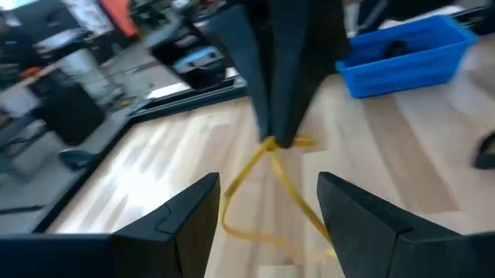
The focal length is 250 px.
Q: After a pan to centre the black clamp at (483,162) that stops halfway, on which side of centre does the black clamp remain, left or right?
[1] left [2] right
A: 2
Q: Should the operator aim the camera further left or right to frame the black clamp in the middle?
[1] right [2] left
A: 1
